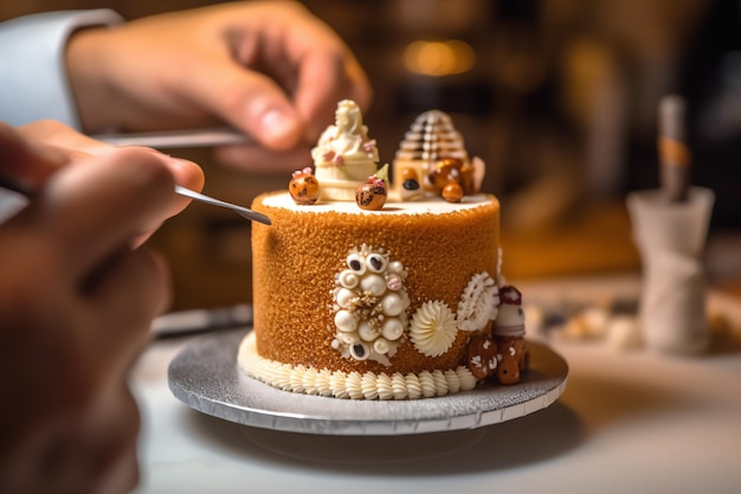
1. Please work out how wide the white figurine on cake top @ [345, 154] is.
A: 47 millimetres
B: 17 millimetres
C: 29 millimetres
C
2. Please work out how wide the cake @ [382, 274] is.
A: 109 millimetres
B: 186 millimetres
A
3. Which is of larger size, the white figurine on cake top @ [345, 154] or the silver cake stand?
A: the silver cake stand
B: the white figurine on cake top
A
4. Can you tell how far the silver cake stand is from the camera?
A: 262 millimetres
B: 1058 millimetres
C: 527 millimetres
C
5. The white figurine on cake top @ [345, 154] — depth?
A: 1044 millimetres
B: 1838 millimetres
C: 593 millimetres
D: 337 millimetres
C
